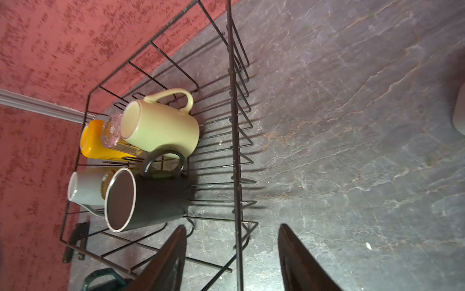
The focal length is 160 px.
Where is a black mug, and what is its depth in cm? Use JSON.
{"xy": [149, 196], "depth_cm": 22.2}
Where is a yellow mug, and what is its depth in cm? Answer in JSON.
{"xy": [155, 125], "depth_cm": 23.7}
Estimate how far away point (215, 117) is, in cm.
32.5
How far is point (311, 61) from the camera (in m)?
0.241
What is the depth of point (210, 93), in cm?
34.3
